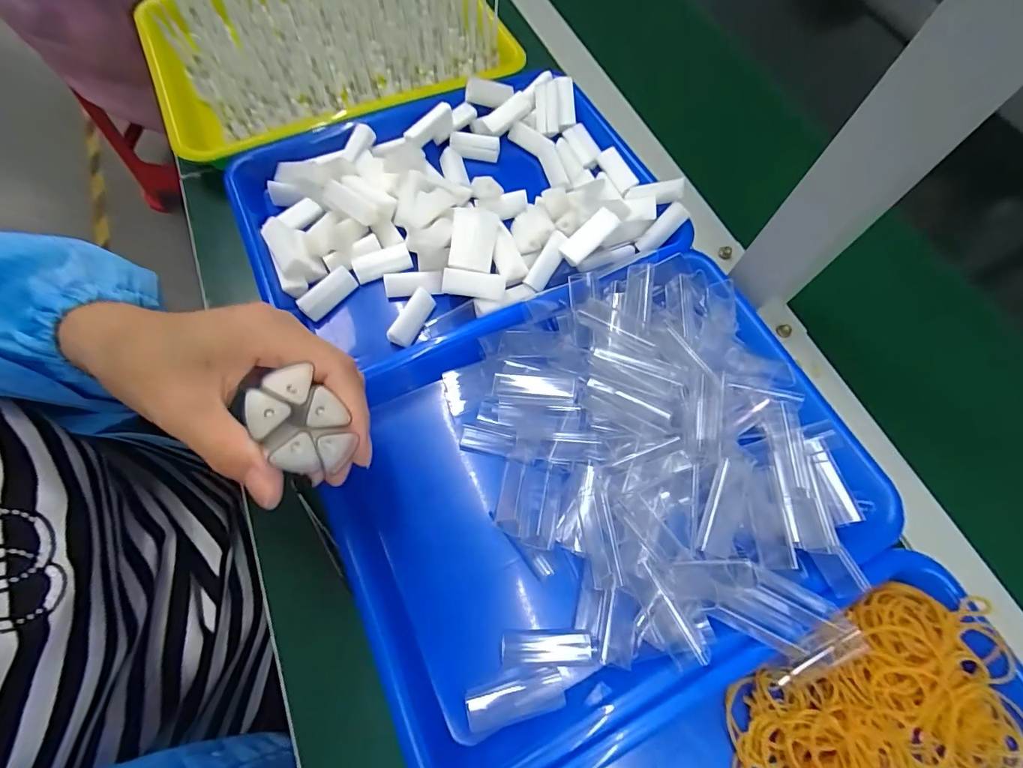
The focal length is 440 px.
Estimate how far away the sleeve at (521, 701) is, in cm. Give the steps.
Edges: (466, 714), (563, 679)
True size ≈ 5.9 cm
Size in the image = √((563 − 466)² + (714 − 679)²) = 103 px
Depth = focal length × true size / size in the image = 440 × 5.9 / 103 = 25.2 cm
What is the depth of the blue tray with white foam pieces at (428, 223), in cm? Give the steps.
Edges: (255, 282), (635, 156)
True size ≈ 33.2 cm
Size in the image = √((635 − 255)² + (282 − 156)²) = 400 px
Depth = focal length × true size / size in the image = 440 × 33.2 / 400 = 36.5 cm
